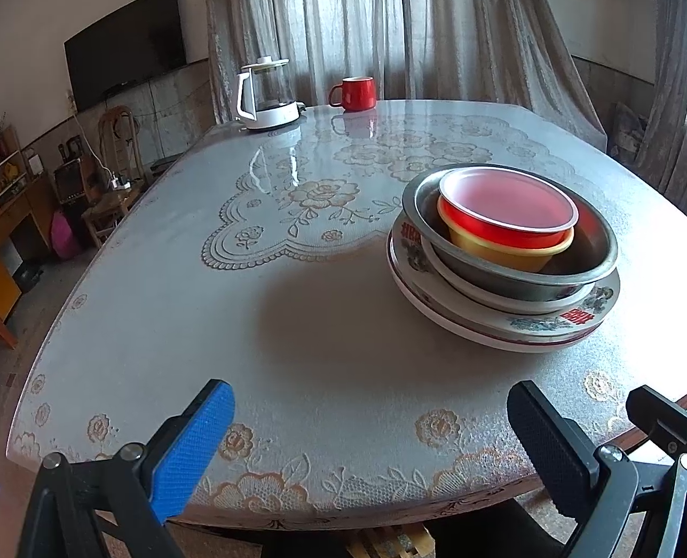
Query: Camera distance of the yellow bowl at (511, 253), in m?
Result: 0.200 meters
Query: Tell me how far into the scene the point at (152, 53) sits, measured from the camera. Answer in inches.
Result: 58.6 inches
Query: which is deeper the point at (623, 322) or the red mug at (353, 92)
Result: the red mug at (353, 92)
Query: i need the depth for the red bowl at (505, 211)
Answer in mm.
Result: 246 millimeters
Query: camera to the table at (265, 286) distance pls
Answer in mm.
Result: 292 millimeters
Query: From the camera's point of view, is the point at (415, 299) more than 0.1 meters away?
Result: yes
